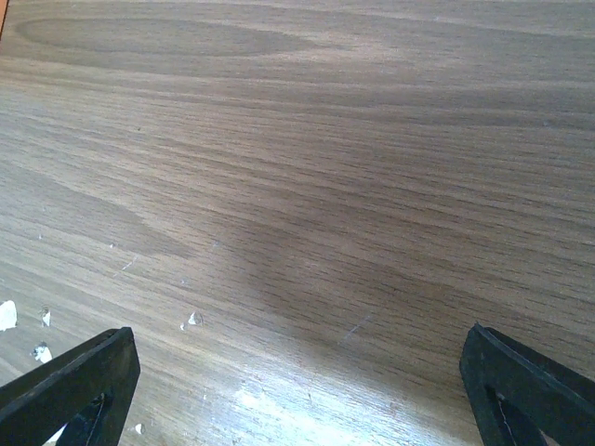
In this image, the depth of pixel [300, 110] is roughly 0.12 m.
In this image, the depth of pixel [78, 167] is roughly 0.16 m.
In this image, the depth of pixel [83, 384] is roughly 0.07 m.
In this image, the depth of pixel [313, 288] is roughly 0.12 m.
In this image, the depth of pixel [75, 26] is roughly 0.16 m.
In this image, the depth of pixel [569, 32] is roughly 0.09 m.
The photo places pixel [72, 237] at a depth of 0.16 m.
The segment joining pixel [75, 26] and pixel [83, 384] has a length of 0.16 m.
